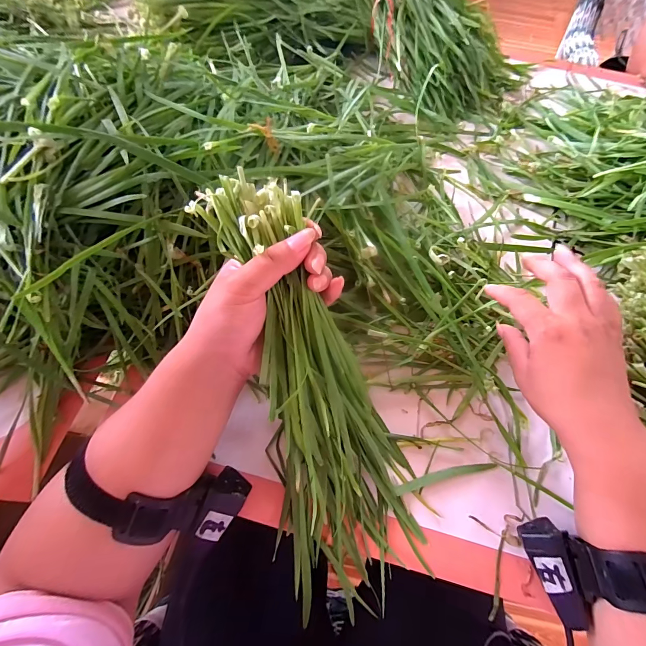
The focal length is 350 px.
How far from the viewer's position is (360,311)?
0.359 metres

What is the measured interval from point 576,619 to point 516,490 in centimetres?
9.3

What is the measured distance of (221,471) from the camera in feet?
0.982

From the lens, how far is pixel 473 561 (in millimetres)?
288

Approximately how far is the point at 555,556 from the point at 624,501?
6.8cm

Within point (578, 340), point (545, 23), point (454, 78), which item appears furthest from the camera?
point (545, 23)

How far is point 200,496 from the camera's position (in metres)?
0.284

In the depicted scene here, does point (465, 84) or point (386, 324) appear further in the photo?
point (465, 84)

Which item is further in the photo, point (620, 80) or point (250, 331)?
point (620, 80)

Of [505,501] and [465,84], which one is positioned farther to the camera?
[465,84]

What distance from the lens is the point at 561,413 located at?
10.03 inches

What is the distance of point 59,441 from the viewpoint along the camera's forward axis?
353 mm

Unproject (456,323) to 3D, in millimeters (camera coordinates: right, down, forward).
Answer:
(140, 1, 347)

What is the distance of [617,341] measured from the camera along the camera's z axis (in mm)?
259

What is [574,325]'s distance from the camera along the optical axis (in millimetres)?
254

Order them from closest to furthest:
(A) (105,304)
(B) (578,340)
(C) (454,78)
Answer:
(B) (578,340)
(A) (105,304)
(C) (454,78)

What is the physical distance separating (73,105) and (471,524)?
0.508m

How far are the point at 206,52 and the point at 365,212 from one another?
0.352m

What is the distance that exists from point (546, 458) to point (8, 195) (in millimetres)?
520

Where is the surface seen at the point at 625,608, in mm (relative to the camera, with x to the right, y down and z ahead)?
(210, 199, 221)

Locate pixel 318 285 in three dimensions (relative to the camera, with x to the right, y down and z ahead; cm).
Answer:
(-0.1, -2.5, 24.2)

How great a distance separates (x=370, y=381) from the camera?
339mm

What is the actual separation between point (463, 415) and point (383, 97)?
477 millimetres
